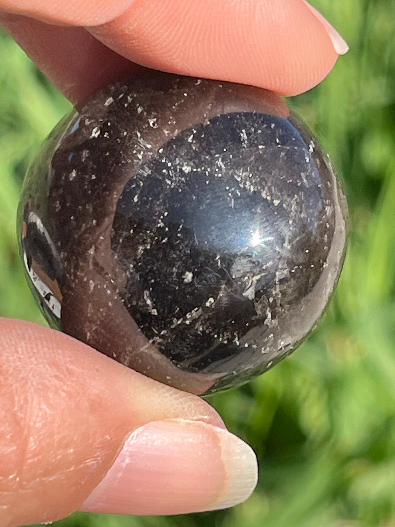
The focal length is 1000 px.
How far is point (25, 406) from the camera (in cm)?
8.7
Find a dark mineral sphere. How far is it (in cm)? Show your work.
Position in the image: (184, 230)
Edge pixels: (31, 167), (331, 291)
Apparent size = √((331 - 31)² + (291 - 167)²) = 325 px
Real size ≈ 3.0 cm
Depth = focal length × real size / apparent size = 1000 × 3.0 / 325 = 9.2 cm
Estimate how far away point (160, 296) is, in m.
0.091
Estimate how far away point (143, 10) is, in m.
0.098
